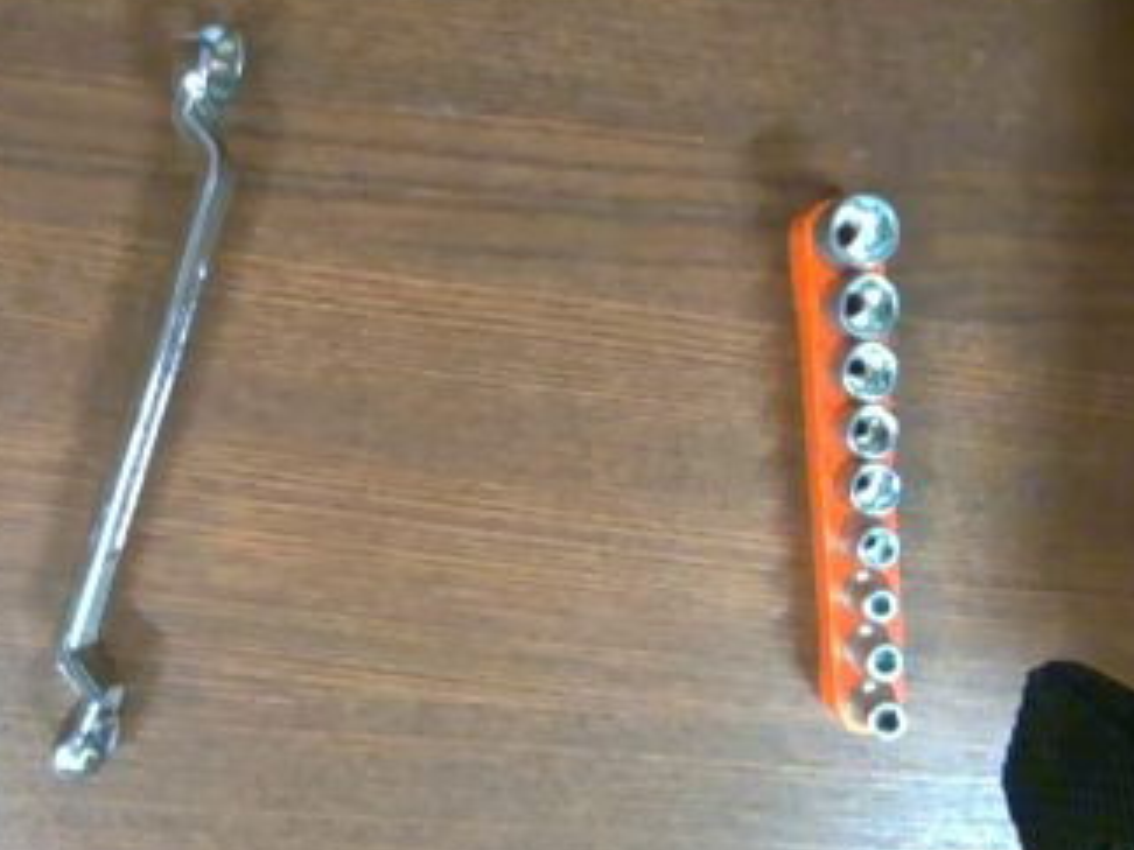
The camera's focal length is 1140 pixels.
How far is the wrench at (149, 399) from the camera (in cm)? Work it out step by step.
Real span ≈ 16.4 cm
Edges: (71, 776), (226, 29)
Span in pixels = √((226 - 71)² + (776 - 29)²) = 763 px
Depth = focal length · real span / span in pixels = 1140 · 16.4 / 763 = 24.5 cm
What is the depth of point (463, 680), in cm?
26.0
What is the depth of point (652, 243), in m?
0.263
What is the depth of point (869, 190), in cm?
26.6
